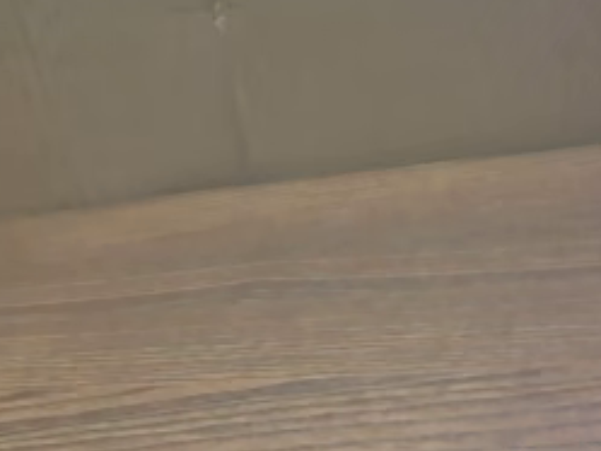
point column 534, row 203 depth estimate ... 551 mm
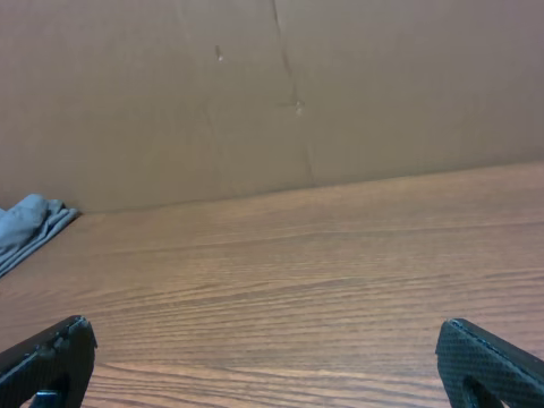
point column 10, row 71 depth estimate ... 648 mm
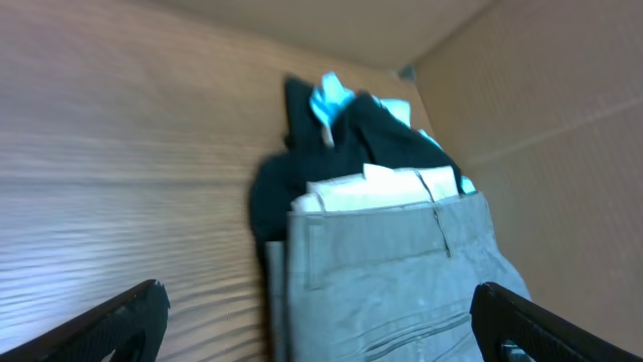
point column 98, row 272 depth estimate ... 198 mm
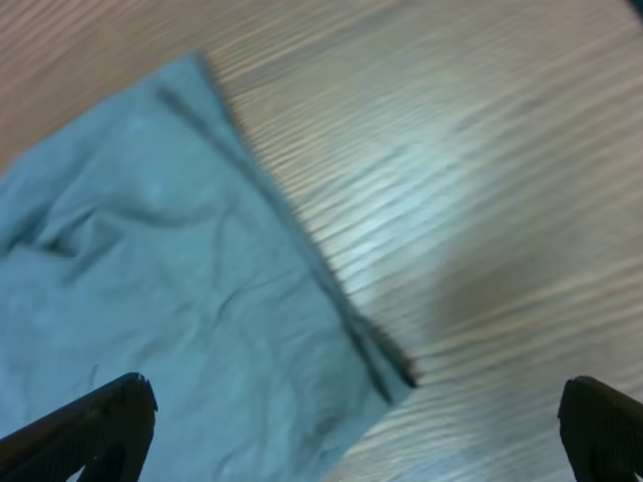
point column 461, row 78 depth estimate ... 269 mm
